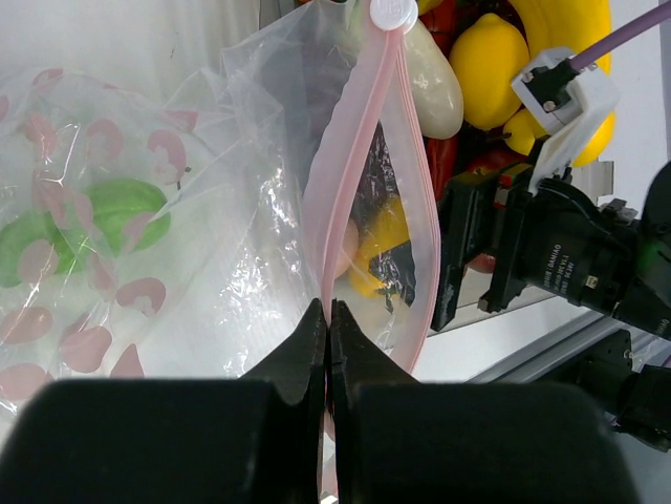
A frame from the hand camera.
Distance of point (191, 277) from the lens? No need to be exact. Say it as you would aloud.
thirteen inches
Distance of point (418, 32) from the lens? No need to be exact. Say it as you would aloud.
twelve inches
Distance of point (18, 270) from the lens? No need to be exact. Say it as you would aloud.
eleven inches
Distance of point (189, 141) from the lens? No need to be exact. Say it as you would aloud.
thirteen inches
Distance of point (518, 245) from the lens? No need to be exact. Say it as you would aloud.
nine inches
Distance of point (157, 195) from the lens? No need to be exact. Say it as you would aloud.
twelve inches
